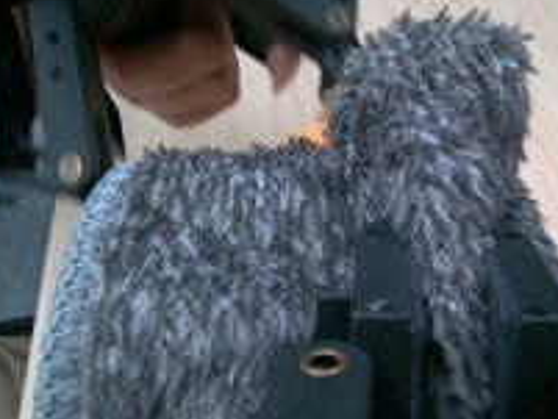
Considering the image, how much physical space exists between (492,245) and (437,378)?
21 mm

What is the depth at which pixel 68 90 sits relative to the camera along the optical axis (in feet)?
0.499

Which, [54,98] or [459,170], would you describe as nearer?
[459,170]

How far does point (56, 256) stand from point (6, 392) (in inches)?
3.63

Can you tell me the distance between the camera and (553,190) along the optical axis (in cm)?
30.5

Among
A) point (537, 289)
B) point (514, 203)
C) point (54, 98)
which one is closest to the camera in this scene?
point (537, 289)

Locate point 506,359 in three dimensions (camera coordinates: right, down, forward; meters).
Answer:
(0.028, 0.019, 0.071)

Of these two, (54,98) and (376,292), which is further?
(54,98)

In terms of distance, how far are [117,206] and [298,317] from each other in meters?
0.038

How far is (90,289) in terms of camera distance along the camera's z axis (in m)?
0.098

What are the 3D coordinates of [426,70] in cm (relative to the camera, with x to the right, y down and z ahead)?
(2.5, -2.4, 10.0)

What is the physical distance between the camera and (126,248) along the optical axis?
0.330ft

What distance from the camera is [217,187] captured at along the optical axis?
102 mm

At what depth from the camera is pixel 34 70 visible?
0.166 meters

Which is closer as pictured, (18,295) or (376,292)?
(376,292)

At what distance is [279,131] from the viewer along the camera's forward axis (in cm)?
36.9

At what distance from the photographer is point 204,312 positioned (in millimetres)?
93

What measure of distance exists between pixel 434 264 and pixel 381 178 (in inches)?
0.69

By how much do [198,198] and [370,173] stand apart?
2.8 cm

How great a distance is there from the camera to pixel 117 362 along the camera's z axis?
0.305 ft

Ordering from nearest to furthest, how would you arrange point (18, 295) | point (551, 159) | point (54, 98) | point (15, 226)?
point (54, 98) < point (551, 159) < point (18, 295) < point (15, 226)

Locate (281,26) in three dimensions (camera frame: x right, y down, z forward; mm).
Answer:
(1, -49, 164)
